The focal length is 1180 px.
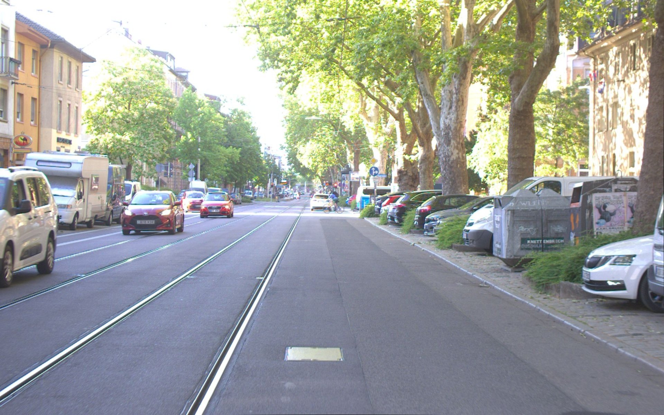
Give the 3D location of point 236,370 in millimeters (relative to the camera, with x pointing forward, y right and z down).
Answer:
(9931, -782, 1390)

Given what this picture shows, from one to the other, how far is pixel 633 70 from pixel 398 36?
24041 mm

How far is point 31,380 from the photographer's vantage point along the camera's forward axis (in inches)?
366

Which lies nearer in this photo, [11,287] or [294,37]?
[11,287]

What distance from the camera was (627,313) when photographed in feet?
50.3

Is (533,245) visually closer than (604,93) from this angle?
Yes

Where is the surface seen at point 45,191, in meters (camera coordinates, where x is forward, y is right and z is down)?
(19.55, -4.69, -0.20)

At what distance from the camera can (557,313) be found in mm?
15828

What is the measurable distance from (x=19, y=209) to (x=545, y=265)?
28.0ft

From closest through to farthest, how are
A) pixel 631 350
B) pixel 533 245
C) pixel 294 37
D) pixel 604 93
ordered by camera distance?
pixel 631 350, pixel 533 245, pixel 294 37, pixel 604 93

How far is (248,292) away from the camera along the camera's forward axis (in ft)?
56.9

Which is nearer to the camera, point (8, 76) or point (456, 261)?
point (456, 261)

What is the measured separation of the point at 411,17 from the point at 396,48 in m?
4.20

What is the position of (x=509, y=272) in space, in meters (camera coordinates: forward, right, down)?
(22.79, 3.45, 1.32)

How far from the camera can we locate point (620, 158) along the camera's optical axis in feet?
224

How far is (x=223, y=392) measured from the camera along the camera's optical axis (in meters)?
8.86

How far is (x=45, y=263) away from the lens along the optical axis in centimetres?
1942

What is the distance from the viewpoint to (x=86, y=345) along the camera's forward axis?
11440 millimetres

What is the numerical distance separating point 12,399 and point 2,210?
9.81m

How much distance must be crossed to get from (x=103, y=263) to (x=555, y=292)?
915cm

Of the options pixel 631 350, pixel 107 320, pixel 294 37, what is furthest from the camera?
pixel 294 37

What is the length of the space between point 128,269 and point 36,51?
47.7m

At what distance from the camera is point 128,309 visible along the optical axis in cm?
1458
